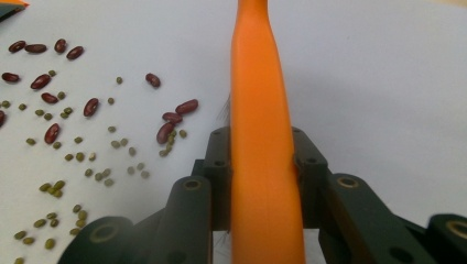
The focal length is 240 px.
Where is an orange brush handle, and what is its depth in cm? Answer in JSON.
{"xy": [267, 212], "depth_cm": 7.3}
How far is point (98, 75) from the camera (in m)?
0.199
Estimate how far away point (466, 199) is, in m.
0.136
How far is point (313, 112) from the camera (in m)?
0.170
